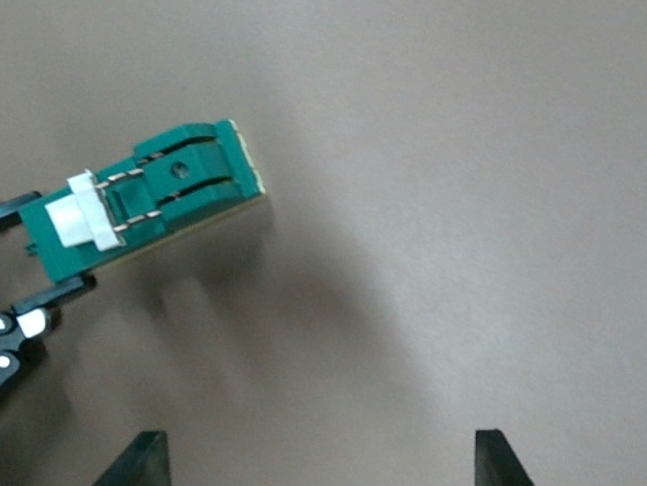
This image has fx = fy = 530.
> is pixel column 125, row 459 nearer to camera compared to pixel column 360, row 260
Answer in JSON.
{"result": true}
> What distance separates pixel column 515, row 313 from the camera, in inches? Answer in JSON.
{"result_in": 11.6}
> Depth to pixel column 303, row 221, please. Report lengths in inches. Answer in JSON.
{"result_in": 12.0}
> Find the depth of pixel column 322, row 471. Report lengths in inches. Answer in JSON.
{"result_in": 11.8}
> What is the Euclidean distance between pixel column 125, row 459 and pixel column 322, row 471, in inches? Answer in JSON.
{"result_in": 7.4}
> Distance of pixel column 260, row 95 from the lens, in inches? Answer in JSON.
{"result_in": 12.1}
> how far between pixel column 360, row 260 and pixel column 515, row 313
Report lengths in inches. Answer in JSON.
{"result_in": 3.7}
